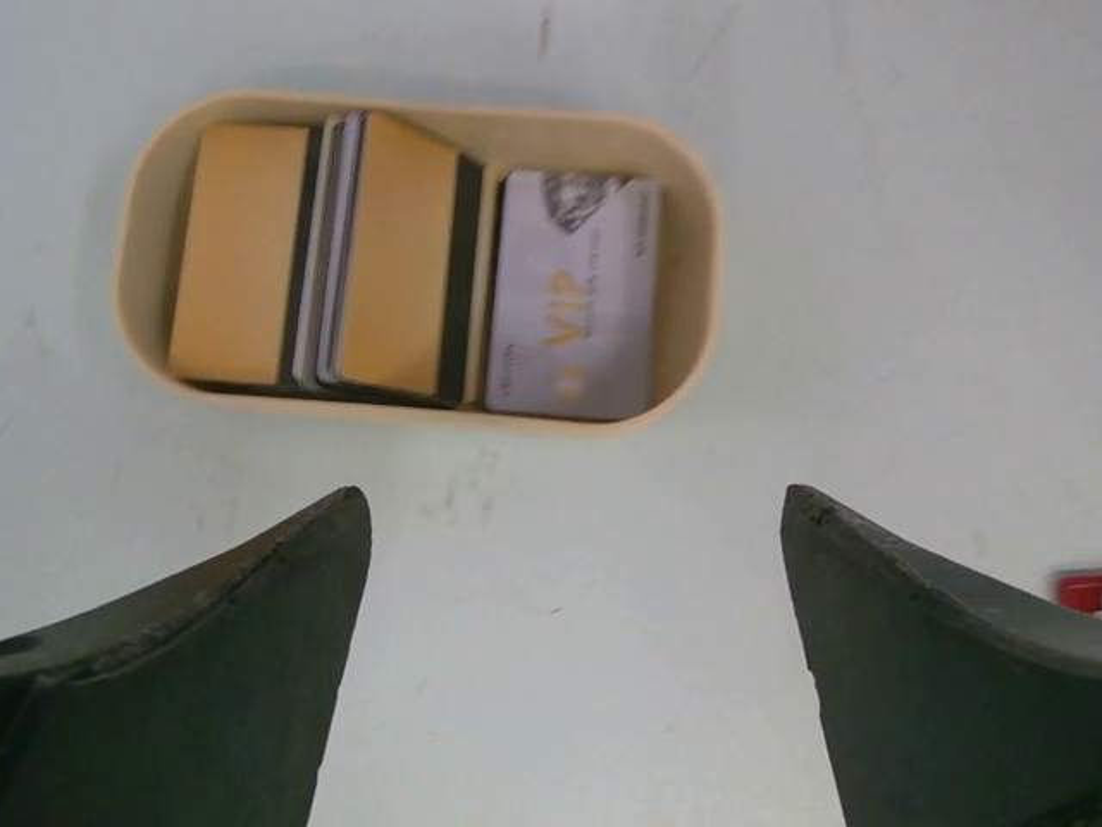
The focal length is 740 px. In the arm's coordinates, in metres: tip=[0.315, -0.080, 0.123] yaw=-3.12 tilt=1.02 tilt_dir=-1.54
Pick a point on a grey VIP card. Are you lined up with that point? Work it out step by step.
Grey VIP card: pixel (572, 302)
Where the gripper would land, going straight down: (581, 512)
Offset right in the picture ≈ -0.002 m
Offset up in the picture ≈ 0.071 m
Picture right, in the arm's axes = (cos(yaw), sin(yaw)) = (cos(-3.12), sin(-3.12)) = (-1.000, -0.022)
Picture up, in the arm's axes = (-sin(yaw), cos(yaw)) = (0.022, -1.000)
Move = offset right × picture right + offset up × picture up = -0.002 × (-1.000, -0.022) + 0.071 × (0.022, -1.000) = (0.004, -0.071) m
Goal = tip + move = (0.315, -0.080) + (0.004, -0.071) = (0.319, -0.151) m
Length of the move = √(0.004² + (-0.071)²) = 0.071 m
Lined up (within 0.02 m)? 0.071 ≥ 0.02, so no
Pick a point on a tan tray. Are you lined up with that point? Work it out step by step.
Tan tray: pixel (701, 242)
Where the gripper would land, going straight down: (581, 512)
Offset right in the picture ≈ 0.040 m
Offset up in the picture ≈ 0.085 m
Picture right, in the arm's axes = (cos(yaw), sin(yaw)) = (cos(-3.12), sin(-3.12)) = (-1.000, -0.022)
Picture up, in the arm's axes = (-sin(yaw), cos(yaw)) = (0.022, -1.000)
Move = offset right × picture right + offset up × picture up = 0.040 × (-1.000, -0.022) + 0.085 × (0.022, -1.000) = (-0.038, -0.086) m
Goal = tip + move = (0.315, -0.080) + (-0.038, -0.086) = (0.277, -0.166) m
Length of the move = √((-0.038)² + (-0.086)²) = 0.094 m
Lined up (within 0.02 m)? 0.094 ≥ 0.02, so no
